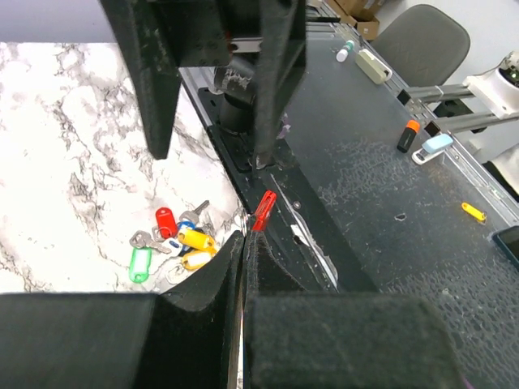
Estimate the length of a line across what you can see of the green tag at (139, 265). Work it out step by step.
Physical size ≈ 4.2 cm
Edge pixels: (137, 282), (142, 248)
Apparent size = √((142 − 137)² + (282 − 248)²) = 34 px
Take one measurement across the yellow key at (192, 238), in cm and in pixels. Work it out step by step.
Physical size ≈ 5.0 cm
Edge pixels: (178, 233), (214, 246)
Apparent size = √((214 − 178)² + (246 − 233)²) = 38 px
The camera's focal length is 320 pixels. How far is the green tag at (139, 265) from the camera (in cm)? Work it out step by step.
Distance from the camera = focal length × physical size ÷ apparent size = 320 × 4.2 ÷ 34 = 39.5 cm
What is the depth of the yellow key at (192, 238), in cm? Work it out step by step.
Distance from the camera = focal length × physical size ÷ apparent size = 320 × 5.0 ÷ 38 = 42.1 cm
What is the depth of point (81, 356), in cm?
3.0
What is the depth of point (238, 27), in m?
0.209
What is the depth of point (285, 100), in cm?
19.7
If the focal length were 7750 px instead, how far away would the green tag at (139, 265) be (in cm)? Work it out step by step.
Distance from the camera = focal length × physical size ÷ apparent size = 7750 × 4.2 ÷ 34 = 957.4 cm
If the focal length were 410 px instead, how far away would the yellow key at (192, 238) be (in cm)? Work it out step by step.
Distance from the camera = focal length × physical size ÷ apparent size = 410 × 5.0 ÷ 38 = 53.9 cm
